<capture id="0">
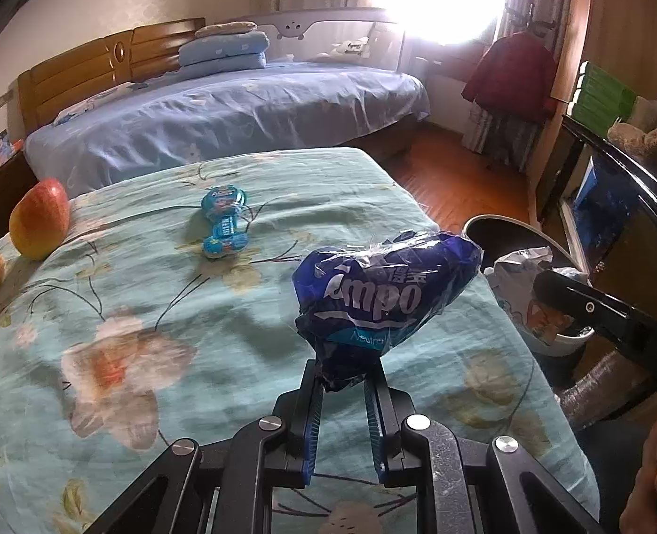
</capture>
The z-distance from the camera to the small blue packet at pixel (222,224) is 23.0 centimeters.
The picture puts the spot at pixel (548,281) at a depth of 12.0 centimeters.
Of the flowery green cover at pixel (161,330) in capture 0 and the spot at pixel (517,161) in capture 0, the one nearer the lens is the flowery green cover at pixel (161,330) in capture 0.
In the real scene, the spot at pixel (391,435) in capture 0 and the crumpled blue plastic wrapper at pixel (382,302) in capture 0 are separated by 4.7 centimeters, point to point.
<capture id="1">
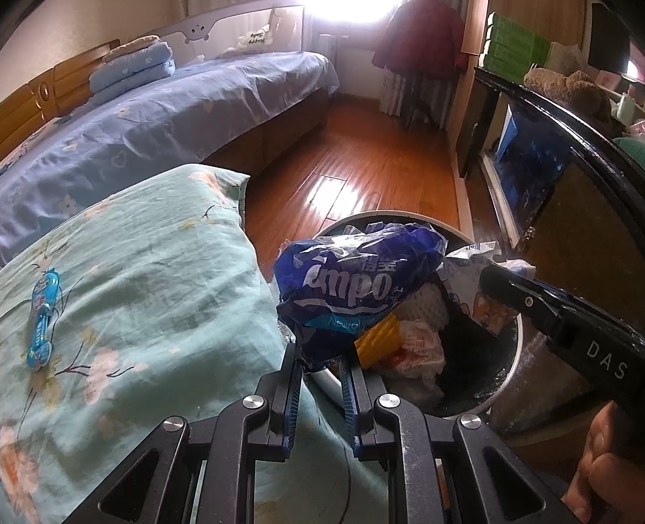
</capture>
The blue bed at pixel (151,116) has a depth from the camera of 44.7 centimeters.
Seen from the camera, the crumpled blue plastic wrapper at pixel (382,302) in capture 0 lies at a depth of 10.1 centimeters.
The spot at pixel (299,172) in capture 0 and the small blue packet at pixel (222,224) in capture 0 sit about 12.5 centimeters from each other.
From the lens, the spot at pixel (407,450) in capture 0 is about 6.6 centimeters away.
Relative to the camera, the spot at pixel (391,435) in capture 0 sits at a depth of 6.9 centimeters.
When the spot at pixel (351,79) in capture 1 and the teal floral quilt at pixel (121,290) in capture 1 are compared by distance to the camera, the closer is the teal floral quilt at pixel (121,290) in capture 1.
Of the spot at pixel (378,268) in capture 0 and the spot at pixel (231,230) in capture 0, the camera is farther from the spot at pixel (231,230) in capture 0.
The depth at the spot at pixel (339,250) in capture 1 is 10.8 centimeters.
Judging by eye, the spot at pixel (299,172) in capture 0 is 31.7 centimeters from the camera.
